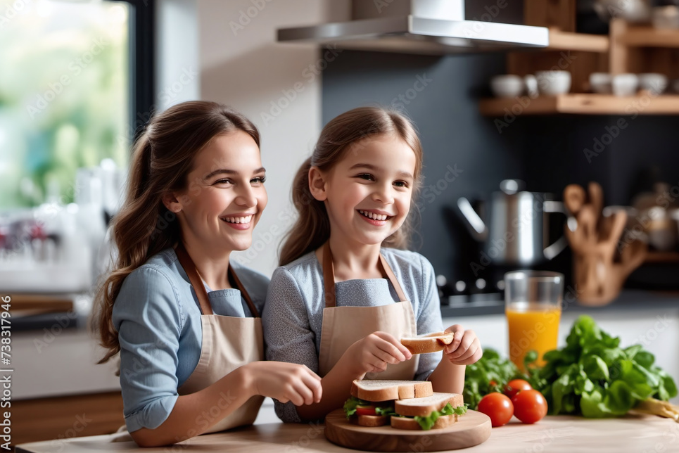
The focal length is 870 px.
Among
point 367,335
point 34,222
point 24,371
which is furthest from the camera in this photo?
point 34,222

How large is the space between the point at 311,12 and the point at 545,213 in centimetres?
112

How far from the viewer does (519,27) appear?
2065 millimetres

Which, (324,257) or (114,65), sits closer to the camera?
(324,257)

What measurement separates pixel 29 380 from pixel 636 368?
152cm

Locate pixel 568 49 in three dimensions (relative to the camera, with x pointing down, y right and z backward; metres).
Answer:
(-0.61, 0.79, -3.01)

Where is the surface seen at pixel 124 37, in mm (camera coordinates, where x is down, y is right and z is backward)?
(-608, -693, -2795)

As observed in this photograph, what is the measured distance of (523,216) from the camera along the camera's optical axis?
2959mm

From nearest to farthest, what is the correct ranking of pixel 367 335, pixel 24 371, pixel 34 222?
pixel 367 335 < pixel 24 371 < pixel 34 222

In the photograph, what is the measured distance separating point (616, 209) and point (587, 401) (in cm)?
178

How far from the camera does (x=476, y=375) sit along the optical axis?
5.12ft

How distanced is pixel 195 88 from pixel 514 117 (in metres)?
1.29

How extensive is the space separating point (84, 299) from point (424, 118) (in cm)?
125

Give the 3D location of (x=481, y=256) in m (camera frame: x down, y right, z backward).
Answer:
(0.10, 0.50, -3.04)

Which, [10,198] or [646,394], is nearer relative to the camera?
[646,394]

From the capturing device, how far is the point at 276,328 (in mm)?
1416

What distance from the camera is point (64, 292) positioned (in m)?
2.69

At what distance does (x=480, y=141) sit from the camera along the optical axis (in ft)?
10.2

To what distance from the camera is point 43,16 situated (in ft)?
9.54

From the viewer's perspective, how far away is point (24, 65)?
2897 millimetres

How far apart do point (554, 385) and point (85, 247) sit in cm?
170

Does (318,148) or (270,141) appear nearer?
(318,148)

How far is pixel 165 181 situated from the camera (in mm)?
1400
